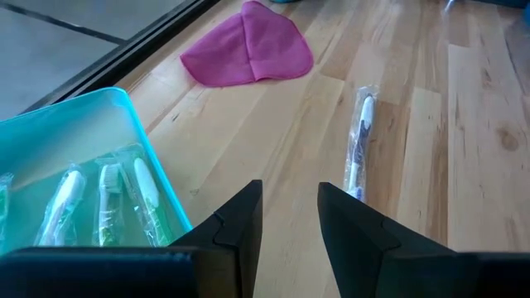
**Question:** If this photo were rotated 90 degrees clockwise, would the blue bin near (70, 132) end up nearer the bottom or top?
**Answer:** top

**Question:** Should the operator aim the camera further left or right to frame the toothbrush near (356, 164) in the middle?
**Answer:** right

